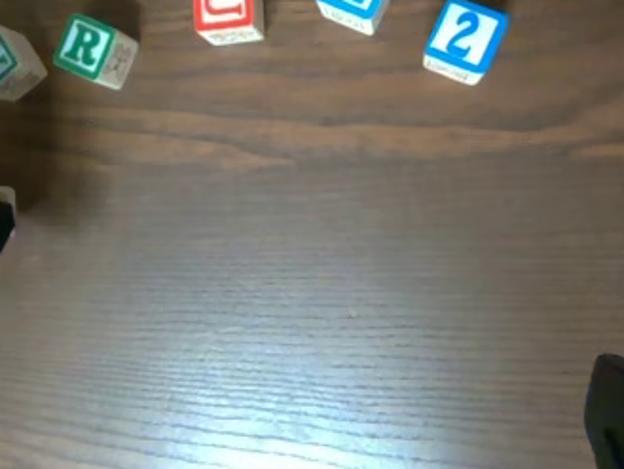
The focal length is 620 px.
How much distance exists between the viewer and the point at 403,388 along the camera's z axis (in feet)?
1.098

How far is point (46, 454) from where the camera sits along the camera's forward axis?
367mm

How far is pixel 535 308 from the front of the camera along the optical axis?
32.3 centimetres

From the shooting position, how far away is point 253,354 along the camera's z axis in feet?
1.130

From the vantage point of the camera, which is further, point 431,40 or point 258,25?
point 258,25

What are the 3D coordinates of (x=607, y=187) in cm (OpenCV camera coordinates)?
(14.4, -2.4, 31.4)

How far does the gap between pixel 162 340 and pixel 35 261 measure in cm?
9.3

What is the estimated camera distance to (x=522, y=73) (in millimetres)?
315

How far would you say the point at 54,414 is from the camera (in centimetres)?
36.4

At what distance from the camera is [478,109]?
31.9cm

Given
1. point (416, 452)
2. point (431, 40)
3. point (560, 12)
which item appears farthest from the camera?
point (416, 452)

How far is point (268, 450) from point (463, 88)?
22.1 cm

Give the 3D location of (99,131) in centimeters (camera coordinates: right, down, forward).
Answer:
(-12.5, -6.0, 34.8)

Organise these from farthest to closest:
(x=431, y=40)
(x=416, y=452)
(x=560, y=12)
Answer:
(x=416, y=452) > (x=560, y=12) > (x=431, y=40)

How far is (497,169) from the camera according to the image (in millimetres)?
320

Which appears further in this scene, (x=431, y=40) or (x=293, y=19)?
(x=293, y=19)

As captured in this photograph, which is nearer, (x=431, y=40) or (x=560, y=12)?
(x=431, y=40)

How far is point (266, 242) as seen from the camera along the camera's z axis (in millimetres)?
339

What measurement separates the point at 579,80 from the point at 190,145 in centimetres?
20.3

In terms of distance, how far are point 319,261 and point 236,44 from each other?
0.128m

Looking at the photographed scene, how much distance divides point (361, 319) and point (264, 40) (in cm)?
16.0

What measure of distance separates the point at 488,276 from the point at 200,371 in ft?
0.541

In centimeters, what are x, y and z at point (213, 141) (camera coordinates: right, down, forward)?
(-5.6, -5.2, 33.9)
